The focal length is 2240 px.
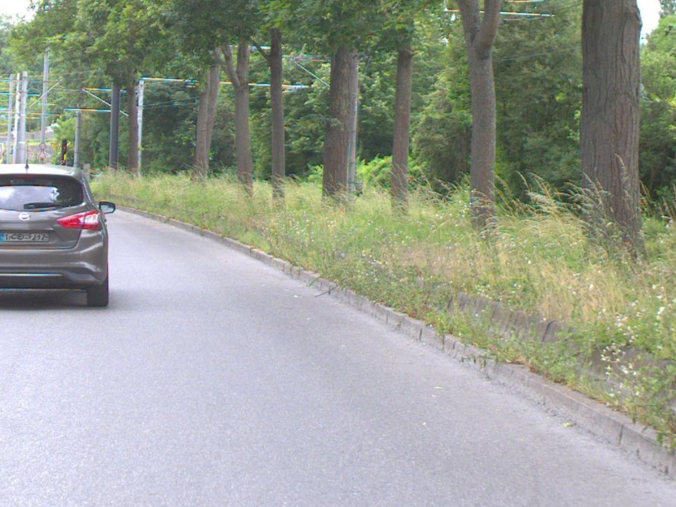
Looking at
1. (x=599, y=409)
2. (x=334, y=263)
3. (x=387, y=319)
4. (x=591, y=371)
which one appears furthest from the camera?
(x=334, y=263)

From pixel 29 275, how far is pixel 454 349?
17.5ft

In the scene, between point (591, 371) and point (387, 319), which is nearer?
point (591, 371)

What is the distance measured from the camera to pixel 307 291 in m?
27.2

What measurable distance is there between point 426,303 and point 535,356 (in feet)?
17.9

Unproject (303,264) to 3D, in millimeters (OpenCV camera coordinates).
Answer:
(-503, 160, 32763)

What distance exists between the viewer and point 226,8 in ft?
147

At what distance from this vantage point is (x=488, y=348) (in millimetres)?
17663

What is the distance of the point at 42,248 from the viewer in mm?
22518

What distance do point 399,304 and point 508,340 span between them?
5.99 metres

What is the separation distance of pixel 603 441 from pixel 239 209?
37.0 meters

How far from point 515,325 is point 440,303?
2442 millimetres

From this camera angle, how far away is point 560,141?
77213mm

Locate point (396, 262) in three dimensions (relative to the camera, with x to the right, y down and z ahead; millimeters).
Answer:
(687, 107, 26523)

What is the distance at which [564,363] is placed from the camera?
1526cm

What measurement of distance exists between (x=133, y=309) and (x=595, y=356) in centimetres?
944

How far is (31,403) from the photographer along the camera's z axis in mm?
14202

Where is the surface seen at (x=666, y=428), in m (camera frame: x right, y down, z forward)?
(1.63, 0.86, 11.27)

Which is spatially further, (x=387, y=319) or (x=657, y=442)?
(x=387, y=319)

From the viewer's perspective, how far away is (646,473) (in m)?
11.4

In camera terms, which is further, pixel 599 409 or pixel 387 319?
pixel 387 319

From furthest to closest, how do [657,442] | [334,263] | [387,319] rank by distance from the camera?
[334,263] > [387,319] > [657,442]

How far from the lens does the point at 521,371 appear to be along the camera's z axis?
52.6ft
